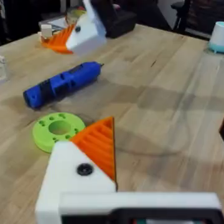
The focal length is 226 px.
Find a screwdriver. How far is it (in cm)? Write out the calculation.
Location: (64, 82)
Endpoints: (59, 73), (69, 94)
Size in pixels = √((69 - 59)² + (94 - 73)²) = 23 px
Physical size ≈ 5.2 cm
Depth = focal length × physical size / size in pixels = 226 × 5.2 / 23 = 51.1 cm
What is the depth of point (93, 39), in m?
0.34
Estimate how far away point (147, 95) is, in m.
0.53
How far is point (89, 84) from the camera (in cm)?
54.5
